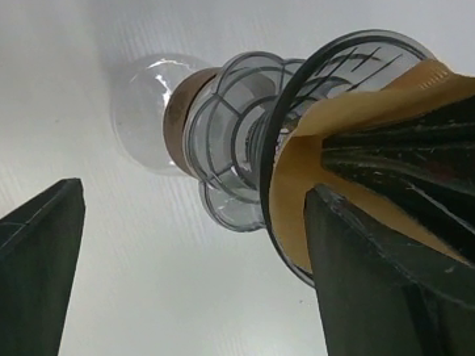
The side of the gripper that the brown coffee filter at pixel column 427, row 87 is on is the right.
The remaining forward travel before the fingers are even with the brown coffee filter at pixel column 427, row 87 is 1.3 inches.
